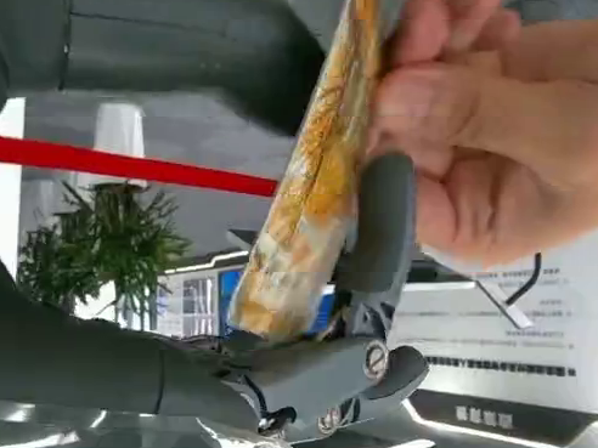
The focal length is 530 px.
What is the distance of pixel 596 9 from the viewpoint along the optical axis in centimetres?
207.0

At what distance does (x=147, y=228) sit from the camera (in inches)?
115.27

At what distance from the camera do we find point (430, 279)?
113.7cm

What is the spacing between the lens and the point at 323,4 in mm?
1235

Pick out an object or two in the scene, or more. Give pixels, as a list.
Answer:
- card (319, 171)

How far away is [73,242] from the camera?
2.953m
